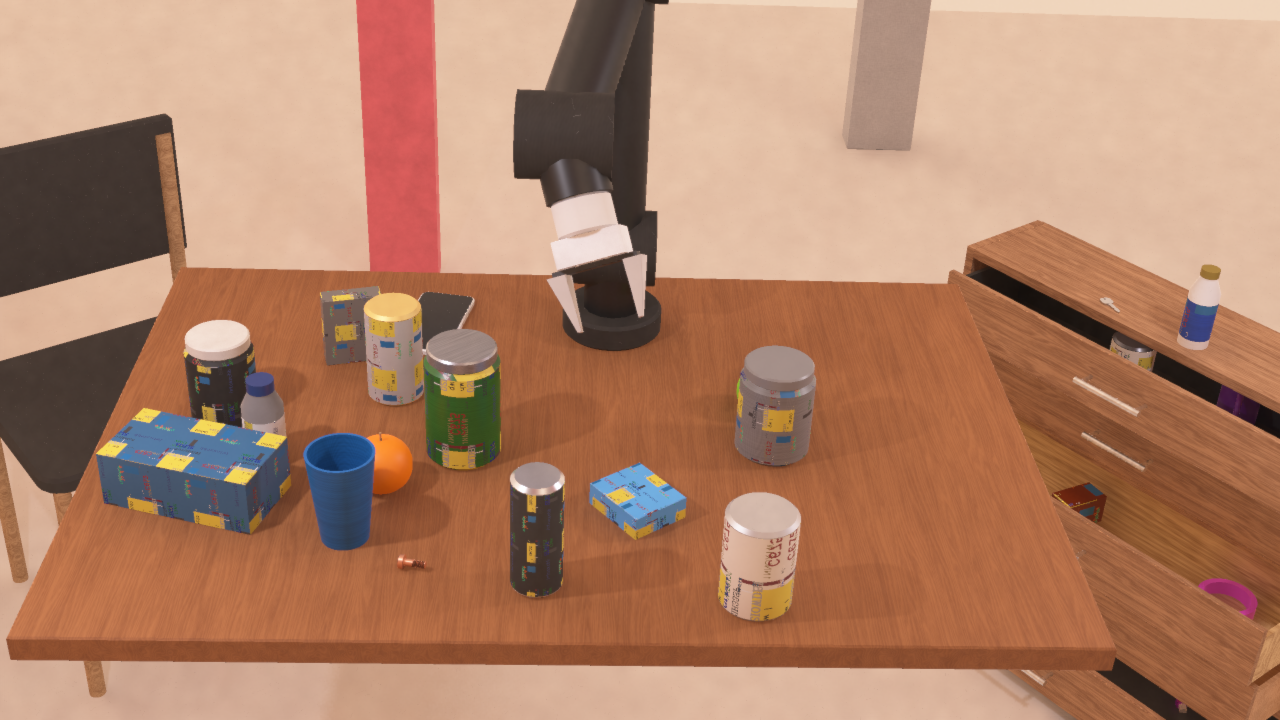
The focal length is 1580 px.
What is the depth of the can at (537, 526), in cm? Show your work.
Real size ≈ 14.0 cm
Edge pixels: (537, 462), (537, 597)
Size in pixels = 597 - 462 = 135 px
Depth = focal length × real size / size in pixels = 1580 × 14.0 / 135 = 163.9 cm
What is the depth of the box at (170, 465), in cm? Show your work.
Real size ≈ 19.7 cm
Edge pixels: (98, 451), (287, 489)
Size in pixels = √((287 - 98)² + (489 - 451)²) = 193 px
Depth = focal length × real size / size in pixels = 1580 × 19.7 / 193 = 161.3 cm
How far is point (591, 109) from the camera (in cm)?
167.1
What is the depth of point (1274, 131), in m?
5.207
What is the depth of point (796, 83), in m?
5.405
